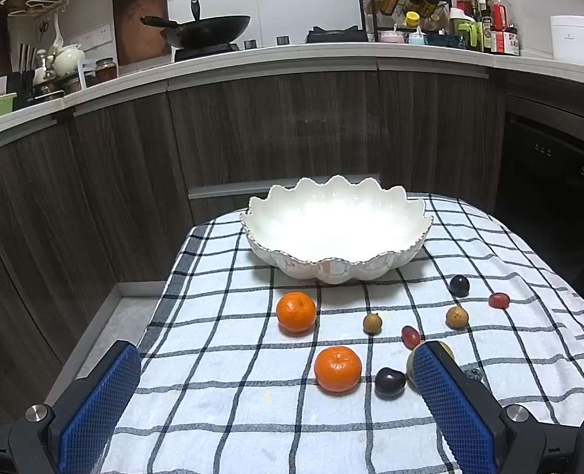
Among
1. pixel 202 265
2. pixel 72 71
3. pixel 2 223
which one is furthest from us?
pixel 72 71

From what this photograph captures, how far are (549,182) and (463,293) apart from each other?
0.547m

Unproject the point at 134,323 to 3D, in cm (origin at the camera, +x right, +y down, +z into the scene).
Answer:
(-57.0, 31.3, 108.1)

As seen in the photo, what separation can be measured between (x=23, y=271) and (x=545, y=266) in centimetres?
112.6

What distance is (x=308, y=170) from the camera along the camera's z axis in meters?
0.951

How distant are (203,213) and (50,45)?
3.939 ft

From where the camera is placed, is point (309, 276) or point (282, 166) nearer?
point (309, 276)

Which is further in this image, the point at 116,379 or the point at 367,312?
the point at 367,312

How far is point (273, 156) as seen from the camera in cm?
93.2

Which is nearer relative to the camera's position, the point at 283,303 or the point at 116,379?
the point at 116,379

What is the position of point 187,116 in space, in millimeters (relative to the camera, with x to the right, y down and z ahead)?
(-294, -346, 869)

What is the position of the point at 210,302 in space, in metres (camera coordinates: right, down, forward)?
(-0.106, 0.086, 0.420)

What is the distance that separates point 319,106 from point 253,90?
0.604ft

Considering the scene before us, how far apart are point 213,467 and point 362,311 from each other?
24.7cm

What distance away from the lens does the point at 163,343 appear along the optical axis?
0.356 meters

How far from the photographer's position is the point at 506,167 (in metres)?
0.842

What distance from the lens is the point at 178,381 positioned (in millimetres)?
305

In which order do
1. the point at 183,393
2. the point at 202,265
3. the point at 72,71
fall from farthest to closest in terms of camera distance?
the point at 72,71 → the point at 202,265 → the point at 183,393

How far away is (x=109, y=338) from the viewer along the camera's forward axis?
101.4 cm

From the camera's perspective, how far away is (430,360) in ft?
0.311

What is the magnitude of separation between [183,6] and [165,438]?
5.028ft

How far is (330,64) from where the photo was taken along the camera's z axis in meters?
0.801

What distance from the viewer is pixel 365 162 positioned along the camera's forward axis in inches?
36.88
